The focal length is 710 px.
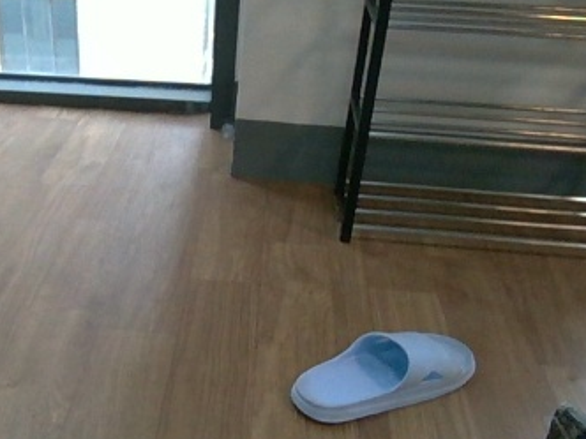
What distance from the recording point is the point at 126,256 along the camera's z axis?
3.568ft

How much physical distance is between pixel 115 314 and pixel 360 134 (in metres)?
0.518

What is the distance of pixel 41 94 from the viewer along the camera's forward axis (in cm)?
176.0

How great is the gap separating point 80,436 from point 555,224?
0.919 metres

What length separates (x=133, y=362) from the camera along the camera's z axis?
0.861m

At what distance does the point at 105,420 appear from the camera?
2.513ft

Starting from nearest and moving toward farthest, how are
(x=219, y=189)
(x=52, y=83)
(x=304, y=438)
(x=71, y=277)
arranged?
(x=304, y=438) < (x=71, y=277) < (x=219, y=189) < (x=52, y=83)

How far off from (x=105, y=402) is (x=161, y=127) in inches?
37.20

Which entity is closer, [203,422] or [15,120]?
[203,422]

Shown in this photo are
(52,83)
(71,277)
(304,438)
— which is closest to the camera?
(304,438)

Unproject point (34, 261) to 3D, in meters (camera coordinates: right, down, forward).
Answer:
(-0.402, 0.065, 1.054)

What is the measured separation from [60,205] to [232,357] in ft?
1.712

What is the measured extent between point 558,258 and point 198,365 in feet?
2.121

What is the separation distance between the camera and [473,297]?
3.488 ft

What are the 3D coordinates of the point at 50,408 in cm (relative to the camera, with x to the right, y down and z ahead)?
(-28.0, 21.8, 77.3)

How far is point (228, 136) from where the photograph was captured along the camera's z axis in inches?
62.81

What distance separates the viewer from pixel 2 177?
1.319 m

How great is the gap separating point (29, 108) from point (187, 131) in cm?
42.3

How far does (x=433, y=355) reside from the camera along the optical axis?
875 mm

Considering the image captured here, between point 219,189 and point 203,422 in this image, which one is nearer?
point 203,422

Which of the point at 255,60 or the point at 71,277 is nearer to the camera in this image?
the point at 71,277

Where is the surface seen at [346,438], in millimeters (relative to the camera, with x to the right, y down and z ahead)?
(59, 243, 782)

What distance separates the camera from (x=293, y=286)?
1049 mm
